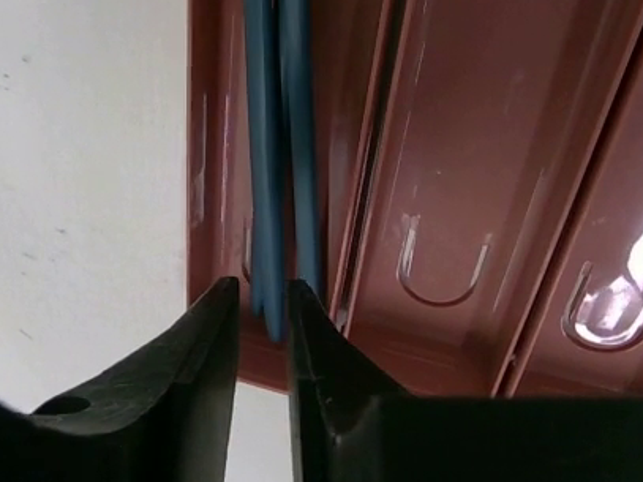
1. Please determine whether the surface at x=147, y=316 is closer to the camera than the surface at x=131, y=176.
Nope
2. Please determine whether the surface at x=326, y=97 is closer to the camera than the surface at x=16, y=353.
Yep
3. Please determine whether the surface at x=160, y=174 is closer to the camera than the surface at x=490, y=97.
Nope
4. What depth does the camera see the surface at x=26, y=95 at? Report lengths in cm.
18.9
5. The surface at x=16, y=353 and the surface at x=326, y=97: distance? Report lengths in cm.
19.1
